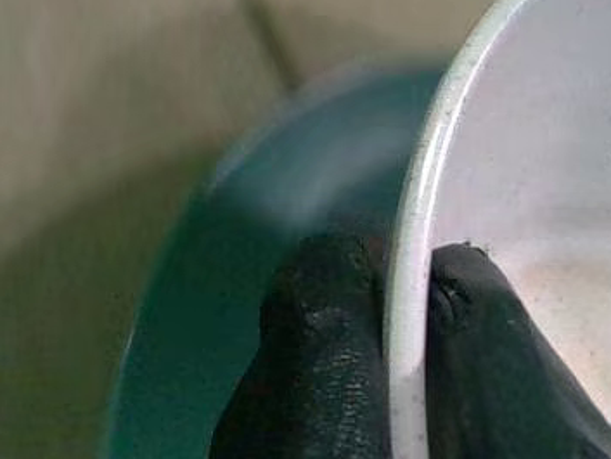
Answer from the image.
- how far is it point (73, 201) to point (113, 26)
(Unit: millimeters) No need to be exact. Don't use digits.
- Fifty-seven millimetres
- Is point (431, 374) farther from the camera than point (173, 6)?
- Nope
- What distance is point (0, 58) from the camera at in millimeters? No need to be exact. Don't use digits.
- One hundred seventy-five millimetres
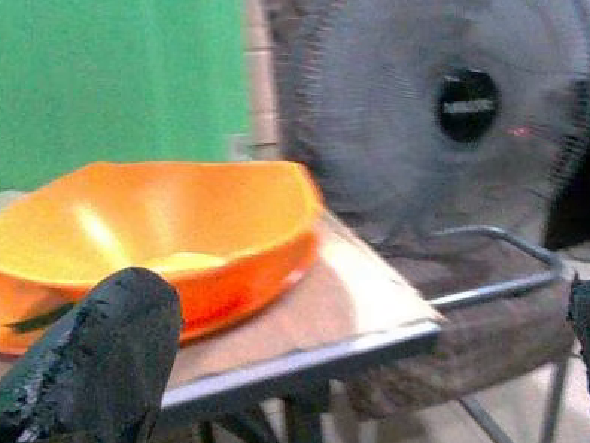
- how far is it point (464, 284) to point (30, 388)
(Unit: millimeters) No need to be exact. Don't use digits.
- Eight hundred sixty millimetres
- Is point (481, 354) farther from the camera than point (374, 293)?
- Yep
- What distance is point (125, 72) from the camera at in millimeters? No need to be exact. Don't use digits.
- Five hundred forty-nine millimetres
